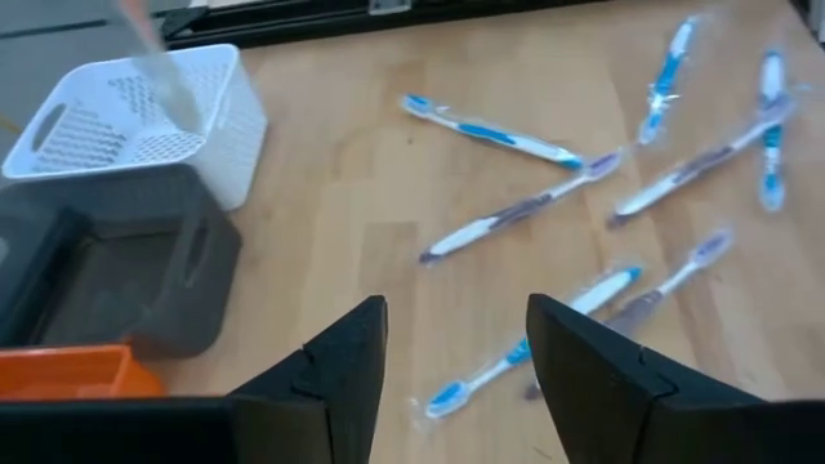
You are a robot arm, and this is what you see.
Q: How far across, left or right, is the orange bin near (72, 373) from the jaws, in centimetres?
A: Estimate: 26.9 centimetres to the left.
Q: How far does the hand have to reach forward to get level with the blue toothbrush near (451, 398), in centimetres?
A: The blue toothbrush near (451, 398) is 12.6 centimetres ahead.
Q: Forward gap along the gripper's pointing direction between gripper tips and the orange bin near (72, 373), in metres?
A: 0.159 metres in the pointing direction.
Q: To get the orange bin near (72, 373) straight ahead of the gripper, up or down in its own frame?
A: In the end effector's frame, the vertical direction toward the orange bin near (72, 373) is down.
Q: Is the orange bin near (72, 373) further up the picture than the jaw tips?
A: No.
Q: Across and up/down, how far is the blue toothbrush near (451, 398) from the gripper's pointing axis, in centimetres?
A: Shift 1.3 centimetres to the right and 14.0 centimetres down.
